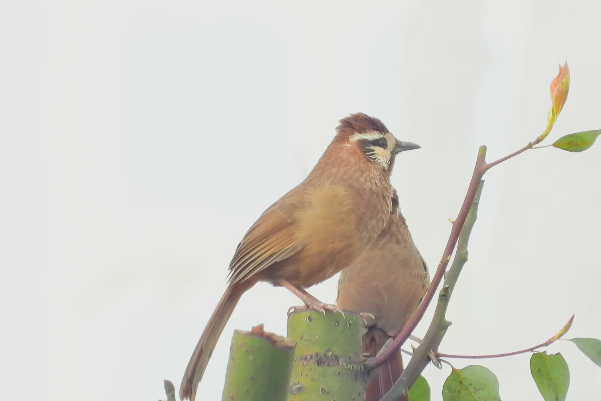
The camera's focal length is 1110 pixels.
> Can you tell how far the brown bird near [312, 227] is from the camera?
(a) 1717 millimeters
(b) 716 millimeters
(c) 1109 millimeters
b
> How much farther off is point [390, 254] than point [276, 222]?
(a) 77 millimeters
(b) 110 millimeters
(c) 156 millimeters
b
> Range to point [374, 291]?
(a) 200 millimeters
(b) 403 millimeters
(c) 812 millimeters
c
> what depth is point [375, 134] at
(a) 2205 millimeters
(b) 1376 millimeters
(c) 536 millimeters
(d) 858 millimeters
d
